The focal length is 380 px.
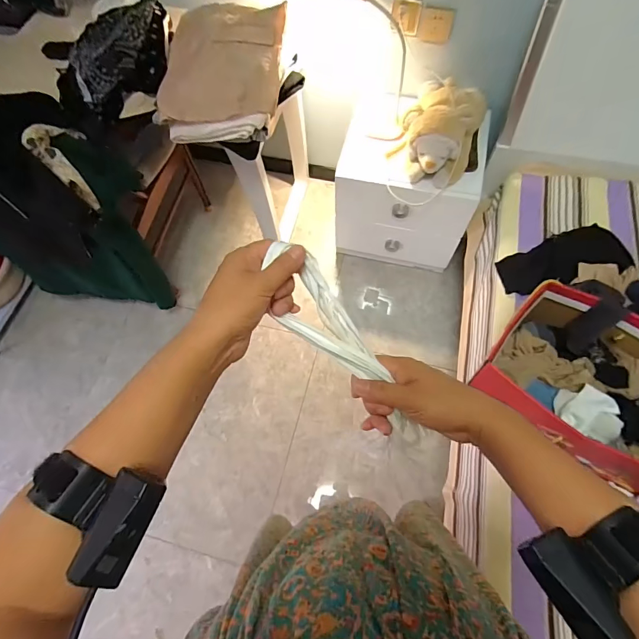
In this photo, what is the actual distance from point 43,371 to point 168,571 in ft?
3.21

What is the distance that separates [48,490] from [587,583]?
371 millimetres

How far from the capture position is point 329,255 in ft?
5.39

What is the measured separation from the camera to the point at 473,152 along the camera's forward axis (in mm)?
1223

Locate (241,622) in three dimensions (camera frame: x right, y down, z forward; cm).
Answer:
(-6.9, 26.9, 33.7)

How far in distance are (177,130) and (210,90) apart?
0.424 ft

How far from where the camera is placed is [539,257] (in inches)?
41.16

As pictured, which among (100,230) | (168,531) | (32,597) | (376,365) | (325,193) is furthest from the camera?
(325,193)

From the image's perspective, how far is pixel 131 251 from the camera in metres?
1.16

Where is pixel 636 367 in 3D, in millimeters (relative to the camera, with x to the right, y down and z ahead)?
(644, 98, 772)

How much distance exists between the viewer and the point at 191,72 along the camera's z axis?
0.85 meters

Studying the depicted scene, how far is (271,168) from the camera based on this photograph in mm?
1780

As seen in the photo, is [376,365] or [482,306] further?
[482,306]

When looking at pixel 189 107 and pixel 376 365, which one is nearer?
pixel 376 365

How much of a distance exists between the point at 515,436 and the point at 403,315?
1228mm

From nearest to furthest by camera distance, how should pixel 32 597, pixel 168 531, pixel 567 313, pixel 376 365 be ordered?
pixel 32 597, pixel 376 365, pixel 567 313, pixel 168 531

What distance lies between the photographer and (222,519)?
1272 mm

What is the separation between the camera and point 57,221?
3.533 feet

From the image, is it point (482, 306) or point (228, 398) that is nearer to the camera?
point (482, 306)

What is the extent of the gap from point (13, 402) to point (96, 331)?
1.343 feet

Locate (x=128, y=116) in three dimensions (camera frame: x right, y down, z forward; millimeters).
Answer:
(-491, -523, 978)

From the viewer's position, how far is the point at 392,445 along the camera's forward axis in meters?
1.34

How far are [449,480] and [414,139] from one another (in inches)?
37.99
